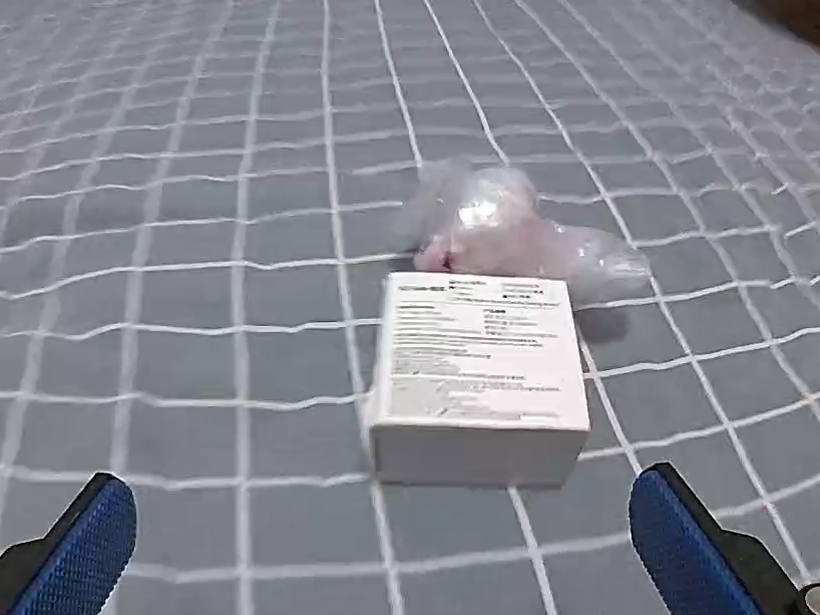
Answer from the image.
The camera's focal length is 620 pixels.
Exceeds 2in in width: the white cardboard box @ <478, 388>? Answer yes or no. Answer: yes
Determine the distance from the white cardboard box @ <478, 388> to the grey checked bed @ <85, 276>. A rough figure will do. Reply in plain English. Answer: Taking depth into account, the white cardboard box @ <478, 388> and the grey checked bed @ <85, 276> are 8in apart.
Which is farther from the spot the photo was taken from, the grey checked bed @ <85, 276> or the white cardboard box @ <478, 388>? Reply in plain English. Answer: Looking at the grey checked bed @ <85, 276> and the white cardboard box @ <478, 388>, the one further back is the grey checked bed.
